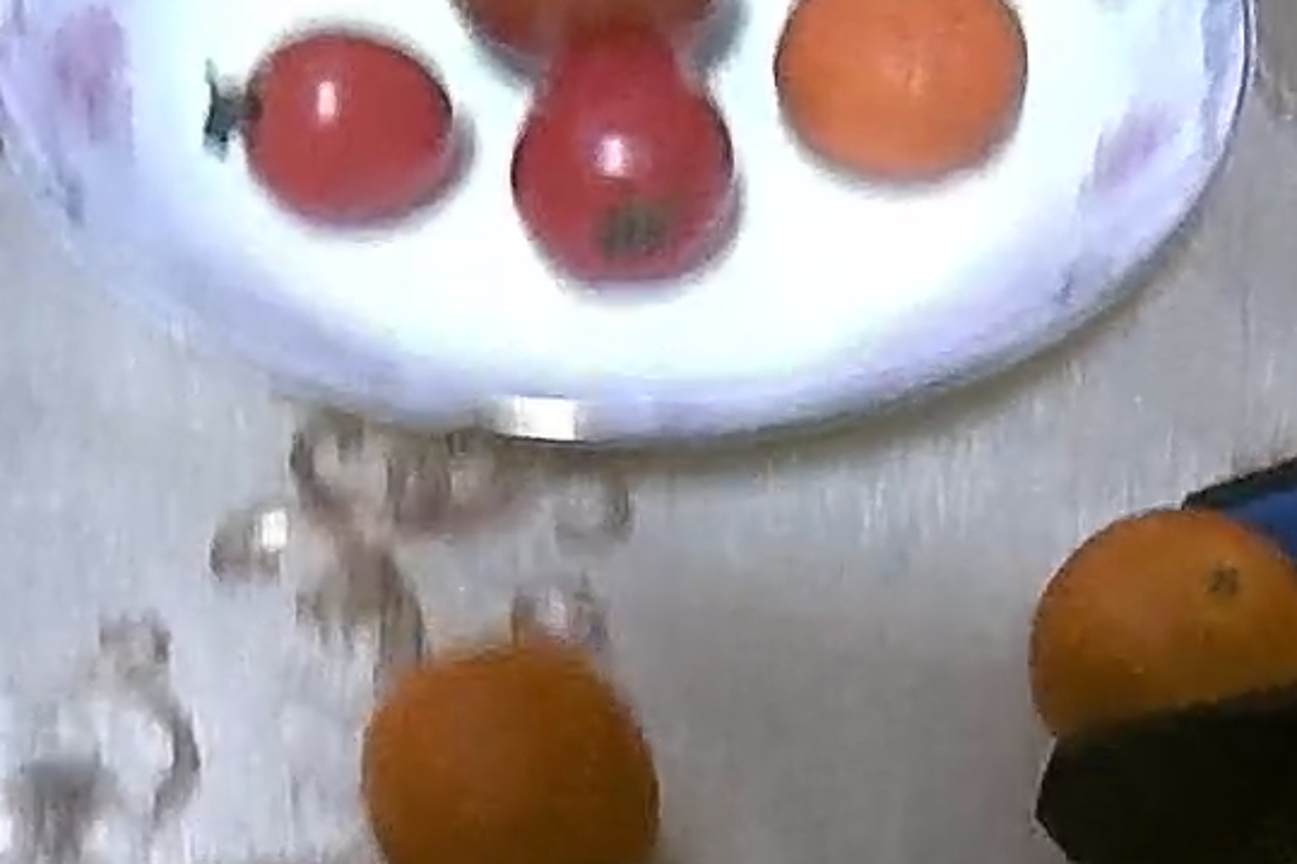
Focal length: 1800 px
I'm curious how wide the dark red tomato at (342, 126) is.
[a] 3.4 cm [b] 5.2 cm [c] 12.4 cm [d] 8.0 cm
Answer:
a
Which has more distance from the camera: the orange fruit at (504, 766) or the small orange at (905, 61)?
[a] the small orange [b] the orange fruit
Answer:
a
